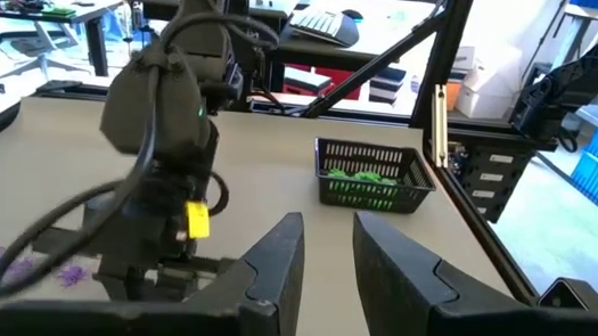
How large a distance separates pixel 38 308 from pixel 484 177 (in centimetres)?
82.8

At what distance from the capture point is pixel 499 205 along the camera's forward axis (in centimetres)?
79.2

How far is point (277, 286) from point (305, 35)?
106.0cm

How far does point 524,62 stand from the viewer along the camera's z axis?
2990 mm

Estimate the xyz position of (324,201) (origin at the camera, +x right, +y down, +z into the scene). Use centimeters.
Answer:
(3.4, 4.5, 51.1)

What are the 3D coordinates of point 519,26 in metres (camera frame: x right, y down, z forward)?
(1.699, -1.089, 2.888)

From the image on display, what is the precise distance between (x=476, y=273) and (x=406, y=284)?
424 mm

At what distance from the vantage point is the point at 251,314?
4.3 cm

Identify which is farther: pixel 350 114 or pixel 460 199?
pixel 350 114

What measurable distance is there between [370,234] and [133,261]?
0.648 ft

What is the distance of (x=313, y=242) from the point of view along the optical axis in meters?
0.446

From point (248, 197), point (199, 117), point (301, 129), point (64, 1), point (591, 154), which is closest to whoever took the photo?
point (199, 117)

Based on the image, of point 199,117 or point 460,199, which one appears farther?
point 460,199

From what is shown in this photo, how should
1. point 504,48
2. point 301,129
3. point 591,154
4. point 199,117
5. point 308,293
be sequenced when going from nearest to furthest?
1. point 199,117
2. point 308,293
3. point 301,129
4. point 591,154
5. point 504,48

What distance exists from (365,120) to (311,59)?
0.332 m

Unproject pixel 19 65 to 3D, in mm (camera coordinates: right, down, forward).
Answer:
(-2250, -827, 2836)

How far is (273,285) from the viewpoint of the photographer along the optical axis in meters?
0.064

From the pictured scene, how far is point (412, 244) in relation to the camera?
0.083m

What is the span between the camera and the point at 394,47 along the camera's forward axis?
650mm

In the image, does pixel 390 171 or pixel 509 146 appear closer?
pixel 390 171

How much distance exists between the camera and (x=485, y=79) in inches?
114.42

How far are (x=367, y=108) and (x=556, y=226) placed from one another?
1.720 metres

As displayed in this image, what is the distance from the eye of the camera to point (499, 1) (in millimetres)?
2809
